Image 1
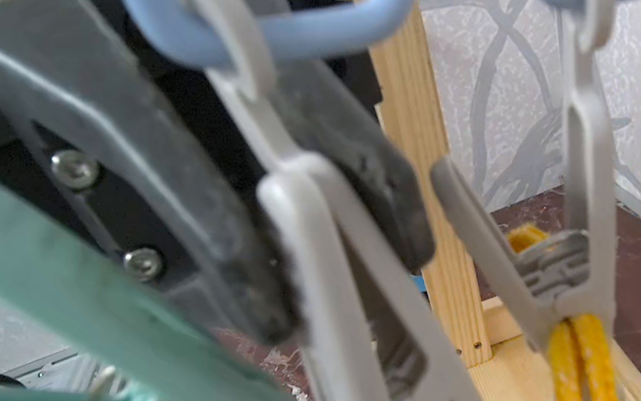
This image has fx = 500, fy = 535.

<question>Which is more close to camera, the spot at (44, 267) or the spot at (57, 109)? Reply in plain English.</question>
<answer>The spot at (44, 267) is closer.</answer>
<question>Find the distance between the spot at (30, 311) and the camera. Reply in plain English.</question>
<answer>About 6.4 centimeters from the camera.</answer>
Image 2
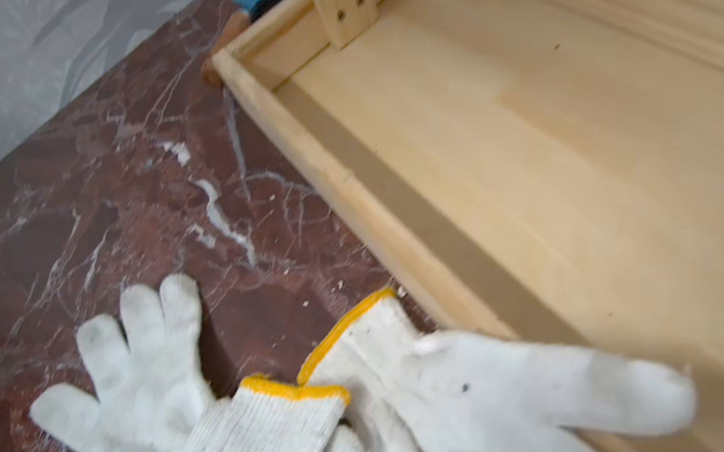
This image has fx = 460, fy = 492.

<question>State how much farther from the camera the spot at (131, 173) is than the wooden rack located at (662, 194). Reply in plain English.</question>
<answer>That's about 19.8 centimeters.</answer>
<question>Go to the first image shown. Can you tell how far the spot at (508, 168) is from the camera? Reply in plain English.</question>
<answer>The spot at (508, 168) sits about 76.2 centimeters away.</answer>
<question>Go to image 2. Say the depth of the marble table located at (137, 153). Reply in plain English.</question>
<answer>Looks like 46.1 centimeters.</answer>
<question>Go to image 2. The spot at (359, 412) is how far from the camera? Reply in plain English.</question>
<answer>That's 24.6 centimeters.</answer>
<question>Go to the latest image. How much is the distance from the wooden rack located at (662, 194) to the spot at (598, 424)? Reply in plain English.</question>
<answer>~14.6 centimeters</answer>
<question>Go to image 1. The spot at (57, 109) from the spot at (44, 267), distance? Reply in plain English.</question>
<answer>Best guess: 3.4 centimeters.</answer>
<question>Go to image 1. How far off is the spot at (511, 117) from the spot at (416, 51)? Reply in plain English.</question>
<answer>Just about 42.5 centimeters.</answer>
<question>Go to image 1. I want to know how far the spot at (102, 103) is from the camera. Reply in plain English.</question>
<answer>It's about 8.3 centimeters away.</answer>
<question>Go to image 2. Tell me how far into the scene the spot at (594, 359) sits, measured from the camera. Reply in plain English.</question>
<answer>Roughly 16.7 centimeters from the viewpoint.</answer>
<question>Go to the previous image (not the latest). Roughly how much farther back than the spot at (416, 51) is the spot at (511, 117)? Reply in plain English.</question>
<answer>Looks like 36.5 centimeters.</answer>
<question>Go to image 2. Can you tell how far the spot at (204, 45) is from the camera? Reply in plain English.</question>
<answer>Looks like 52.4 centimeters.</answer>
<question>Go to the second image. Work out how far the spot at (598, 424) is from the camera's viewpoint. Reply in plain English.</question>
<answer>It's roughly 15.7 centimeters from the lens.</answer>
